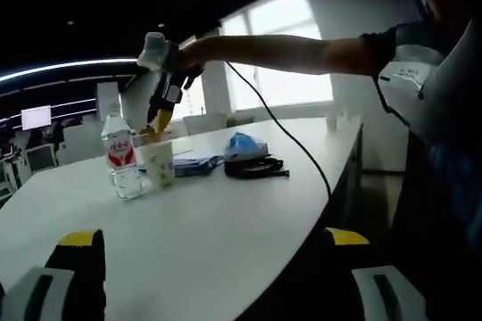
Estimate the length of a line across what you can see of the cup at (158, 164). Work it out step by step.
Actual size ~ 5.4 cm
Edge pixels: (145, 167), (172, 163)
Apparent size = sqrt((172 - 145)**2 + (167 - 163)**2) = 27 px
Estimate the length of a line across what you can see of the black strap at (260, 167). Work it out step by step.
Actual size ~ 11.7 cm
Edge pixels: (225, 171), (282, 166)
Apparent size = sqrt((282 - 225)**2 + (171 - 166)**2) = 57 px
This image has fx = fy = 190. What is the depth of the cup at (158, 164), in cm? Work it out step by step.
Distance = focal length * actual size / apparent size = 190 * 5.4 / 27 = 38.0 cm
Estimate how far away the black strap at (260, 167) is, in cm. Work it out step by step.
Distance = focal length * actual size / apparent size = 190 * 11.7 / 57 = 39.0 cm
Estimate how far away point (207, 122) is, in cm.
213.7
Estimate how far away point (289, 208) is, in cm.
22.1
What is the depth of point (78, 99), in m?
4.889
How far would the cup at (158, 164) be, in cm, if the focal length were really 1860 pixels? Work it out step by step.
Distance = focal length * actual size / apparent size = 1860 * 5.4 / 27 = 372.0 cm
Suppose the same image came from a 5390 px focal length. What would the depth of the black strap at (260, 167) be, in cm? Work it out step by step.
Distance = focal length * actual size / apparent size = 5390 * 11.7 / 57 = 1106.4 cm
